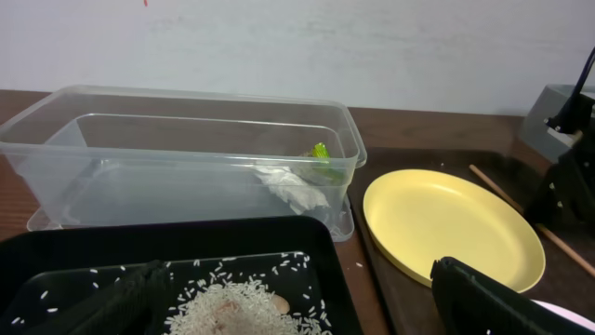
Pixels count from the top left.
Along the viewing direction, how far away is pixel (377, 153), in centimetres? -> In this image, the depth of pixel (377, 153) is roughly 45.8 cm.
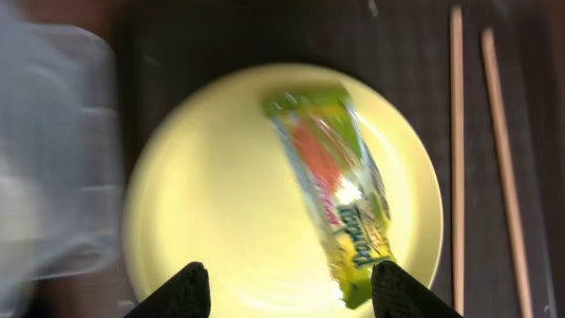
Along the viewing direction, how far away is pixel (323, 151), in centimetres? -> In this image, the depth of pixel (323, 151) is roughly 20.9 cm.
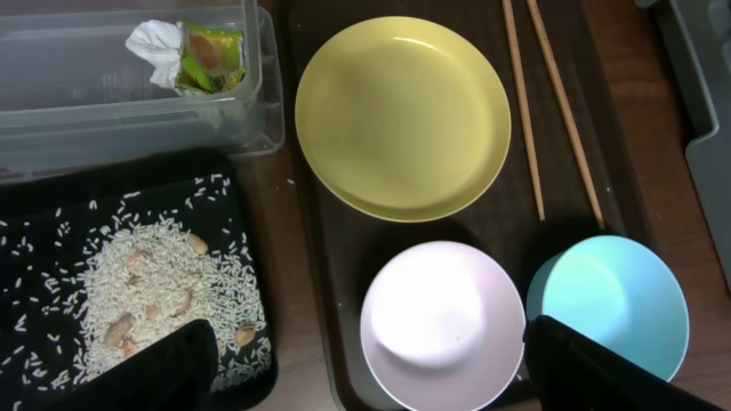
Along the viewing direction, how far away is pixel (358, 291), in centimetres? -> In this image, the depth of pixel (358, 291) is roughly 30.0 cm.
